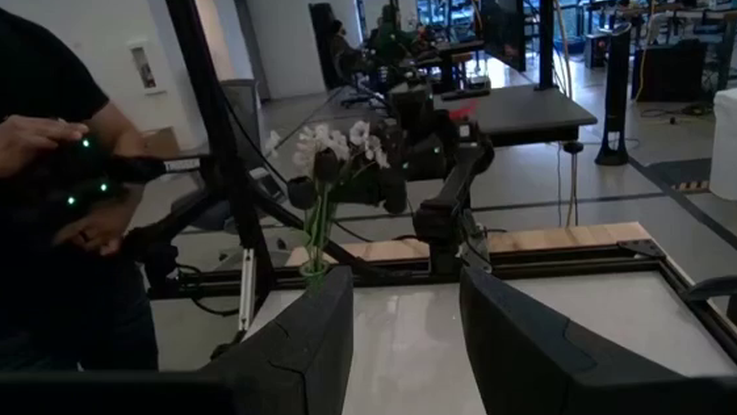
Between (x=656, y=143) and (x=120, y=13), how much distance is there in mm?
5760

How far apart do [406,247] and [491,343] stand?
0.860m

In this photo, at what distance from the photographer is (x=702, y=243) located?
2239 millimetres

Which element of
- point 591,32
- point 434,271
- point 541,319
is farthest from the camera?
point 591,32

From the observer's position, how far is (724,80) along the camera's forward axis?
4.065m

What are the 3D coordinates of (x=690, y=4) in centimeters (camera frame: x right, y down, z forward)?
(317.6, -200.4, 416.4)

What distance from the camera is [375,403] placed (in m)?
0.580

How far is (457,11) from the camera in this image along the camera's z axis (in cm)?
461.7

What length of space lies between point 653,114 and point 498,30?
149.59 inches

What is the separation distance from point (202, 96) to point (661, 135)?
13.811 feet

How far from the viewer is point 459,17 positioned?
4.636 metres

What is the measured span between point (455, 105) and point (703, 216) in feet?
6.332

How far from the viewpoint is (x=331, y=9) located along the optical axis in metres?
5.437

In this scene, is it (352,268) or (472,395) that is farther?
(352,268)

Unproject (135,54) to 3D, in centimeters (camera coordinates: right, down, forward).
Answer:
(-280.2, -184.4, 510.2)

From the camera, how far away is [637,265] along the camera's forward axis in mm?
746

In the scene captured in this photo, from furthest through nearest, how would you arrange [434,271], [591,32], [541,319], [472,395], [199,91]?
[591,32]
[434,271]
[199,91]
[472,395]
[541,319]

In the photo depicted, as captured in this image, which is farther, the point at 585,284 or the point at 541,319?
the point at 585,284

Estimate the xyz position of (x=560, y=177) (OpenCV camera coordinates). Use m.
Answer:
(1.476, -0.227, 3.264)

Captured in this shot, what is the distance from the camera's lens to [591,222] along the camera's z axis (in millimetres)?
2621

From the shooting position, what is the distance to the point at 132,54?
16.706 feet

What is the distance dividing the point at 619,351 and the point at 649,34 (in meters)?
5.471

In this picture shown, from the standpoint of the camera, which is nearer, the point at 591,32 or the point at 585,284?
the point at 585,284
